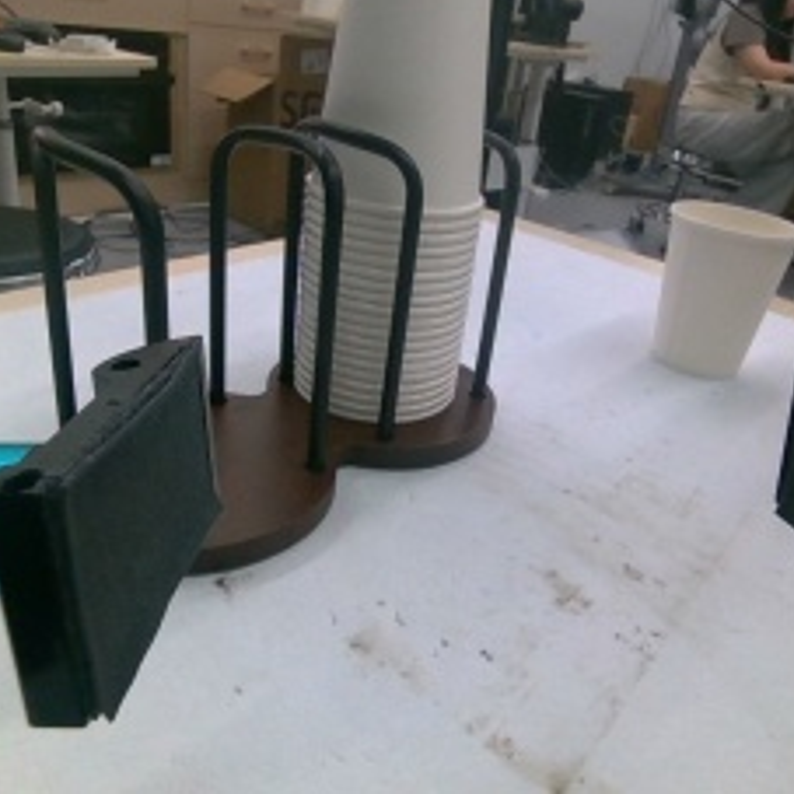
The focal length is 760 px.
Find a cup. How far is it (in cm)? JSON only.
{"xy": [732, 243], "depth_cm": 41.2}
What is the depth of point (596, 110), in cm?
383.9
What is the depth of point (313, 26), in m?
2.482
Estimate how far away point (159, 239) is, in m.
0.200
